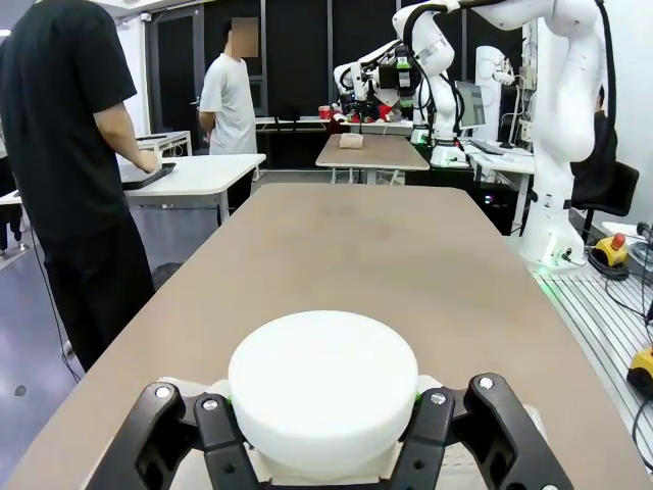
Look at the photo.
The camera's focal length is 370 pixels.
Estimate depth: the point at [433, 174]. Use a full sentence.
The point at [433, 174] has a depth from the camera of 6.3 ft.
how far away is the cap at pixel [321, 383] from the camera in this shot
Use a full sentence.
The distance between the lens and the cap at pixel [321, 383] is 0.3 ft.
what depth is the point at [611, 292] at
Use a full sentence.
The distance from the camera to the point at [611, 292] is 2.4 ft.
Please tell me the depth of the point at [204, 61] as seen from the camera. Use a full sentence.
Along the camera's viewing axis, the point at [204, 61] is 14.5 ft out.
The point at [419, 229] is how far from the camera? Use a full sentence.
The point at [419, 229] has a depth from the camera of 2.4 ft.
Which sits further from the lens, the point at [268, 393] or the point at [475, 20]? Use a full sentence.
Depth comparison of the point at [475, 20] and the point at [268, 393]: the farther is the point at [475, 20].
